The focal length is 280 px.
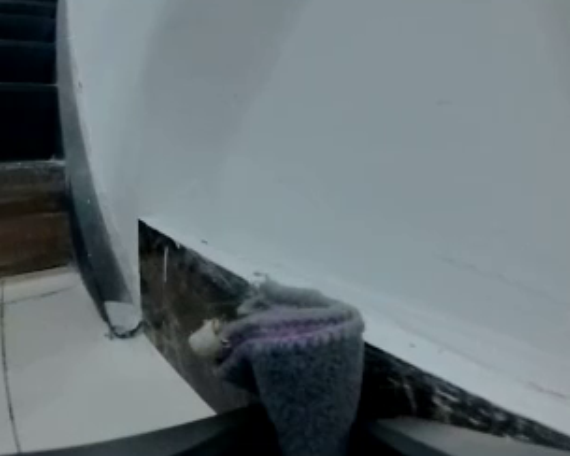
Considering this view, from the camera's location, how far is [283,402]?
0.077 m

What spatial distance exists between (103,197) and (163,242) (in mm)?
197

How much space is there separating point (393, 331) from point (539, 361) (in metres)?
0.060

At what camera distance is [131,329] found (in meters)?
0.261

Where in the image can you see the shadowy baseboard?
(494, 410)

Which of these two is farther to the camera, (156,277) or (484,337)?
(156,277)

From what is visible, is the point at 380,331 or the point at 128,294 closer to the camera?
the point at 380,331

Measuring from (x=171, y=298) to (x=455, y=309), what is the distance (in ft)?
0.657

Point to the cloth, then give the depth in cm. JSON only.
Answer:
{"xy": [301, 395], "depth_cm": 7.6}

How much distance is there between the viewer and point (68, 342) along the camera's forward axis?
241mm

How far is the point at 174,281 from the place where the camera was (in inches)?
8.13

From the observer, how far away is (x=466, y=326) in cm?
9.1

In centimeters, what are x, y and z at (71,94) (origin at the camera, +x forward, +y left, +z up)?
(43.4, 38.8, 24.9)

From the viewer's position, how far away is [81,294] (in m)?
0.320

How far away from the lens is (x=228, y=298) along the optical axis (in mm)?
162

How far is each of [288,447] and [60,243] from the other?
46.1 cm

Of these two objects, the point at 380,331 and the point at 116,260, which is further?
the point at 116,260

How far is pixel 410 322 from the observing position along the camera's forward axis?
106 millimetres

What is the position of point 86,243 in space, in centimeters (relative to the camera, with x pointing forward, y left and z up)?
(30.4, 23.8, -1.4)
